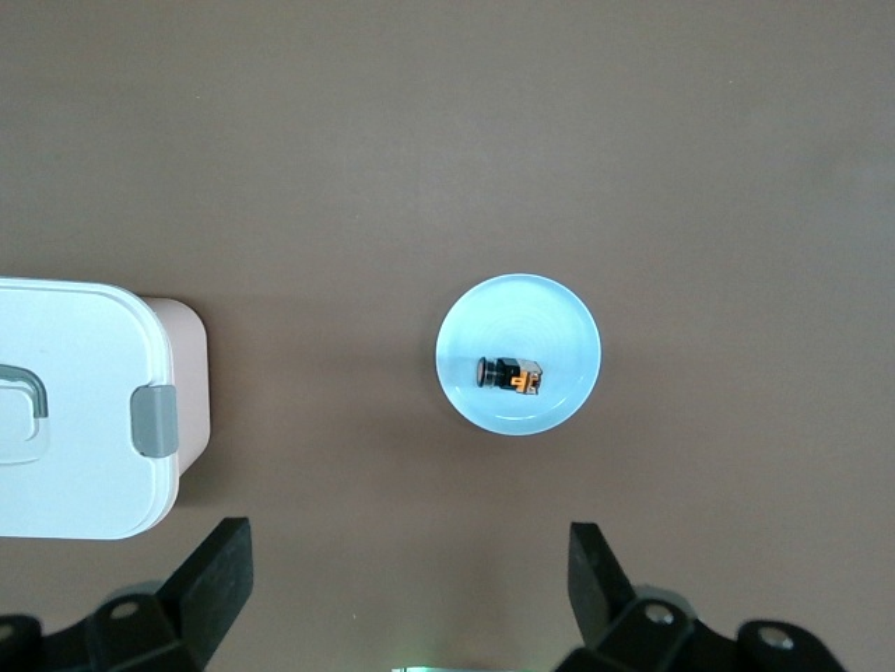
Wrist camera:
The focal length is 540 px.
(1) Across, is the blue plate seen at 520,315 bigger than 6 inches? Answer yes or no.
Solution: Yes.
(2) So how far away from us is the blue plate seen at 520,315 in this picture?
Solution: 24.3 inches.
